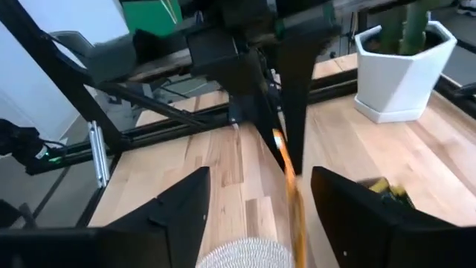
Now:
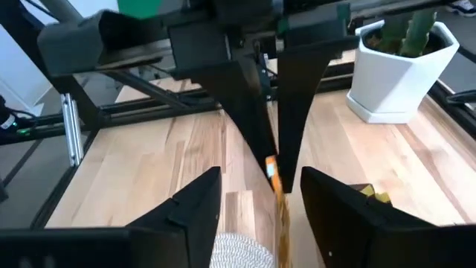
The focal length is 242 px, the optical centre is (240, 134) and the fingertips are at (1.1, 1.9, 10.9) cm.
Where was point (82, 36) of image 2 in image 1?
[119, 51]
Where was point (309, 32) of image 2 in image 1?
[301, 28]
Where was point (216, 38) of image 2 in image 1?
[225, 38]
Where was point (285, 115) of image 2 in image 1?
[288, 104]
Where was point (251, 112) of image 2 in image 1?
[259, 104]
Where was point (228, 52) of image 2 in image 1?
[236, 49]
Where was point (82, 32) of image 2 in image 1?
[119, 47]
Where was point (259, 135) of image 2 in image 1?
[267, 124]
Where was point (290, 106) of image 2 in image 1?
[290, 95]
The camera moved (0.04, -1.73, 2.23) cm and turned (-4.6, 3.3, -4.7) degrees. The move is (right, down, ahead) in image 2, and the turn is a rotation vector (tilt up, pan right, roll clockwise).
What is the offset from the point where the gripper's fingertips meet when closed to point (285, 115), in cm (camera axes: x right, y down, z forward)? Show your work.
Same point in image 1: (288, 104)
Lens distortion: small
Corrected for the turn = (288, 104) rotated by (4.6, -3.3, 4.7) degrees = (277, 88)
Shift in y = 88 - 115 = -27 px
Pixels from centre = 88 - 134 = -46 px
Depth = (focal length × move down - pixels from centre × move ahead) / shift = (242 × (-1.73) - (-46) × 2.23) / (-27) = (-418.66 - (-102.58)) / (-27) = -316.08 / (-27) = 11.7 cm
Right of the camera = (x - centre x) × depth / focal length = (285 - 240) × 11.7 / 242 = 2.2 cm
Down from the camera = (y - centre y) × depth / focal length = (115 - 134) × 11.7 / 242 = -0.9 cm
Offset = (right, down, depth) - fingertips = (2.2, -0.9, 11.7) - (1.1, 1.9, 10.9) = (1.1, -2.8, 0.8) cm
Is that point where the fingertips would close? no
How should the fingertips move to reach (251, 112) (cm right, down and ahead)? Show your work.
Same point in image 1: (259, 104)
Lens distortion: small
Corrected for the turn = (259, 104) rotated by (4.6, -3.3, 4.7) degrees = (248, 85)
Shift in y = 85 - 112 = -27 px
Pixels from centre = 85 - 134 = -49 px
Depth = (focal length × move down - pixels from centre × move ahead) / shift = (242 × (-1.73) - (-49) × 2.23) / (-27) = (-418.66 - (-109.27)) / (-27) = -309.39 / (-27) = 11.5 cm
Right of the camera = (x - centre x) × depth / focal length = (251 - 240) × 11.5 / 242 = 0.5 cm
Down from the camera = (y - centre y) × depth / focal length = (112 - 134) × 11.5 / 242 = -1.0 cm
Offset = (right, down, depth) - fingertips = (0.5, -1.0, 11.5) - (1.1, 1.9, 10.9) = (-0.6, -2.9, 0.6) cm
Is that point where the fingertips would close? no
